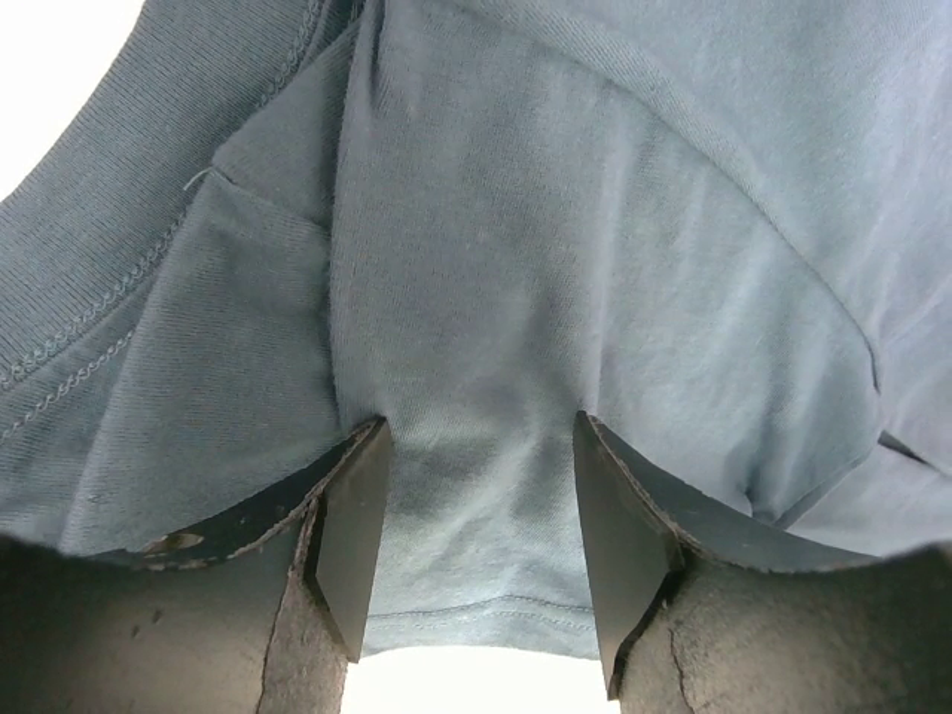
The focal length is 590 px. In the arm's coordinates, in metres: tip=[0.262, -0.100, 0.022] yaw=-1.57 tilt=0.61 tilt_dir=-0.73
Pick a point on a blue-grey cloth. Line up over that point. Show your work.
Blue-grey cloth: at (470, 222)
Where the gripper would land: (470, 423)
Offset right in the picture ≈ 0.002 m
Offset up in the picture ≈ 0.052 m
Picture right, in the arm's axes = (cos(yaw), sin(yaw)) = (cos(-1.57), sin(-1.57)) = (0.001, -1.000)
Picture up, in the arm's axes = (-sin(yaw), cos(yaw)) = (1.000, 0.001)
Move = offset right × picture right + offset up × picture up = 0.002 × (0.001, -1.000) + 0.052 × (1.000, 0.001) = (0.052, -0.002) m
Target = tip + move = (0.262, -0.100) + (0.052, -0.002) = (0.314, -0.102) m
Distance to move = √(0.052² + (-0.002)²) = 0.052 m
Already lined up (within 0.02 m)? 0.052 ≥ 0.02, so no
